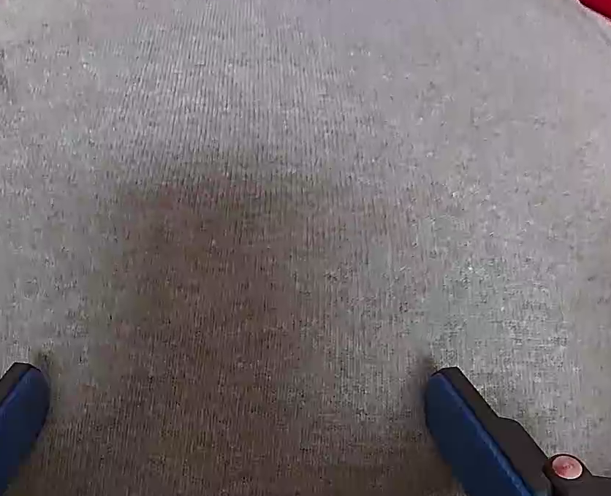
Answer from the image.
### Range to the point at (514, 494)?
Roughly 0.068 metres.

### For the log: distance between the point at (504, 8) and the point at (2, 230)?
Close to 0.299 metres.

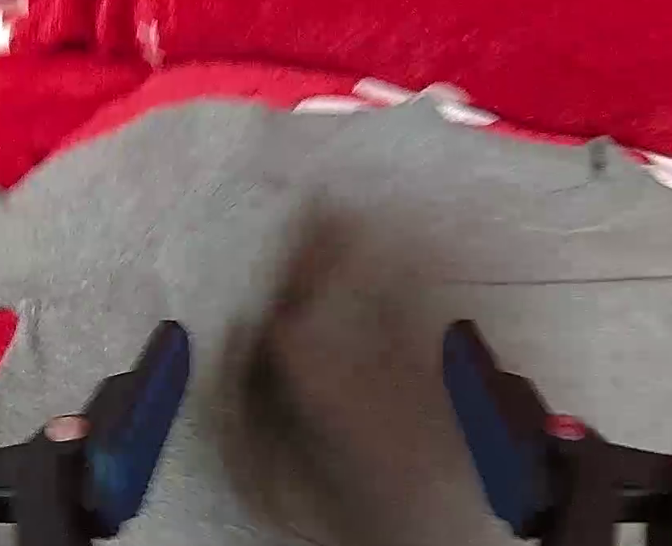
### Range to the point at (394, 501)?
Roughly 0.164 metres.

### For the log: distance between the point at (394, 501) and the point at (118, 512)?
Close to 0.118 metres.

